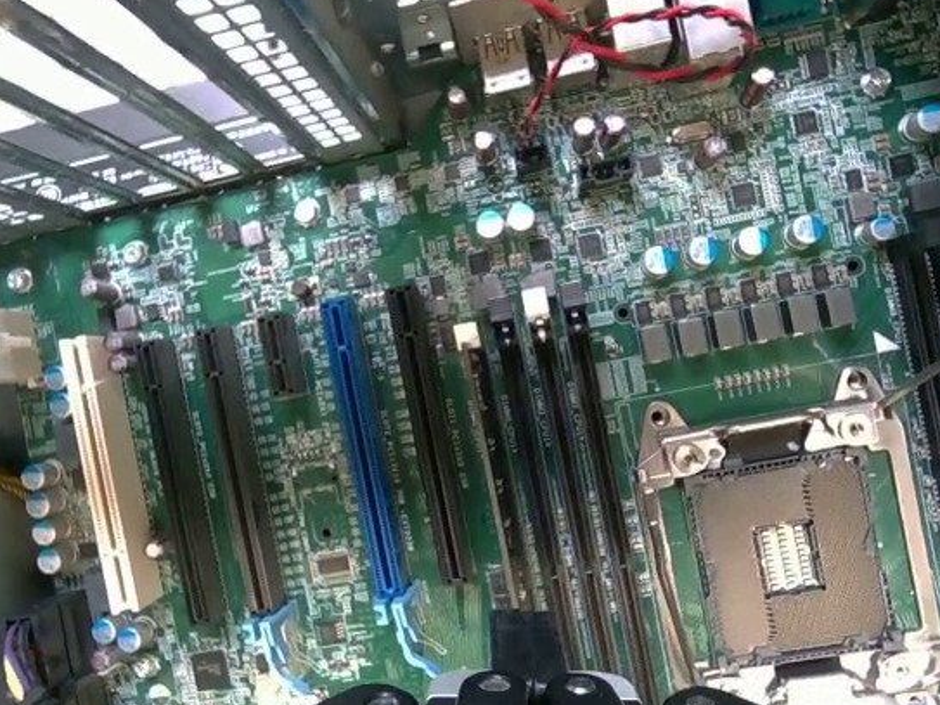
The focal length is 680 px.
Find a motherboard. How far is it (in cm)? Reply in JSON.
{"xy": [556, 340], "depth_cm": 20.3}
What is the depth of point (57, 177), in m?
0.18
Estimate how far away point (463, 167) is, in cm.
20.8
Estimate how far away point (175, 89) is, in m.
0.15
